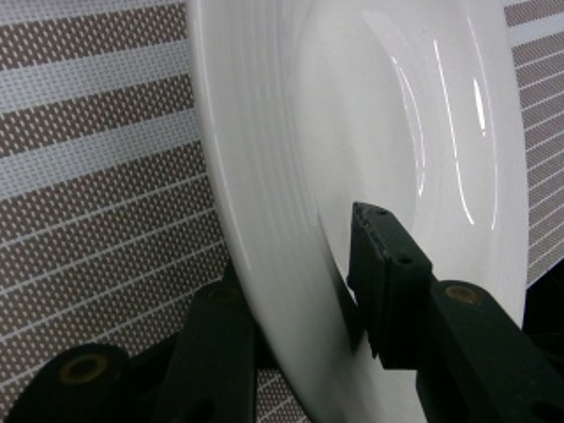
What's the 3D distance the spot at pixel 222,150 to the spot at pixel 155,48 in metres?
0.085 m.
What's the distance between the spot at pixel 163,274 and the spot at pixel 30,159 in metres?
0.053 m.
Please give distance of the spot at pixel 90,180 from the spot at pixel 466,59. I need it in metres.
0.160 m.
